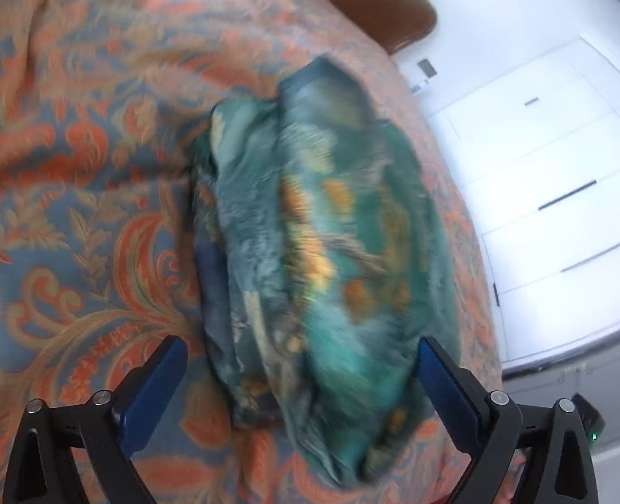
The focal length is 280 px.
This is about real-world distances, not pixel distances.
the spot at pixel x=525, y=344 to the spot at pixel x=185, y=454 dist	195.4 cm.
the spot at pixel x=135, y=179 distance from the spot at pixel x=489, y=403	20.0 cm.
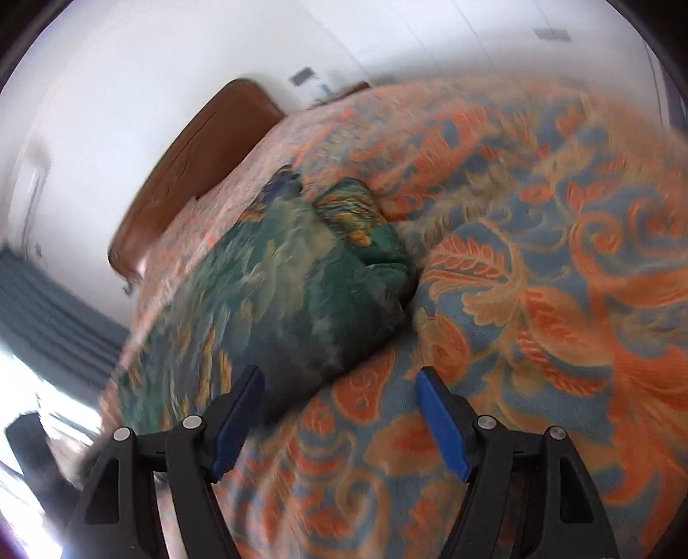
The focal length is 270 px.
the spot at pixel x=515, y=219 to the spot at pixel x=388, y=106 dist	31.2 cm.
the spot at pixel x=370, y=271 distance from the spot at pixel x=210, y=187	196.7 cm.
